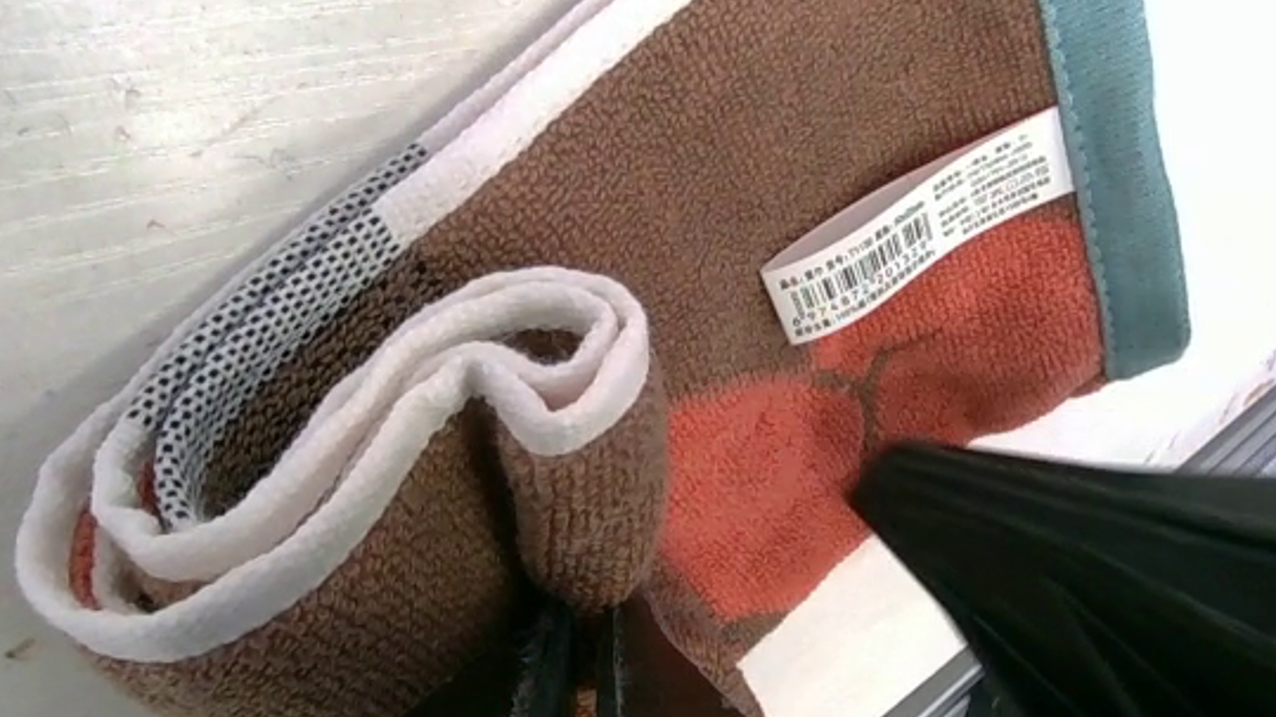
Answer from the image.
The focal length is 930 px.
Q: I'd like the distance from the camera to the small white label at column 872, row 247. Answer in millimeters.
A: About 147 millimeters
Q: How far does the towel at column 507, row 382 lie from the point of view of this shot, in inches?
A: About 3.9 inches
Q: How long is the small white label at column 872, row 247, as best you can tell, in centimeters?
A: About 5.6 centimeters
